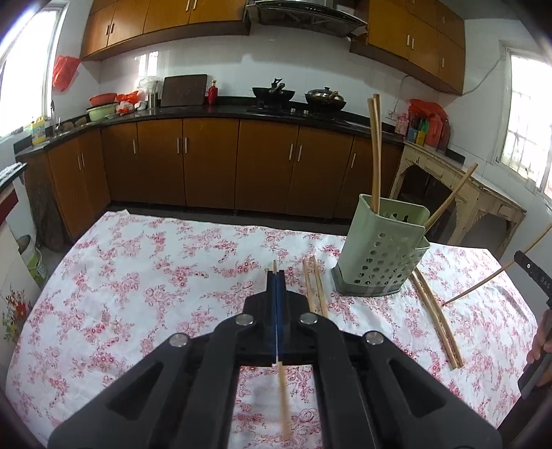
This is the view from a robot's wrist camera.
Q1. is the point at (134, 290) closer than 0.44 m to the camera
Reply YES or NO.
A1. YES

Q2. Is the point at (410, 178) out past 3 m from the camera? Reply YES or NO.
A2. NO

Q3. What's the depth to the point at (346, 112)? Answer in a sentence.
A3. It's roughly 1.6 m from the lens.

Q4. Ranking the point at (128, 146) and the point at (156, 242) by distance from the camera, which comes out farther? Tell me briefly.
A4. The point at (128, 146), I'd say.

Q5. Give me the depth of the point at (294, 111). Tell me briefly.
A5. Looks like 1.3 m.

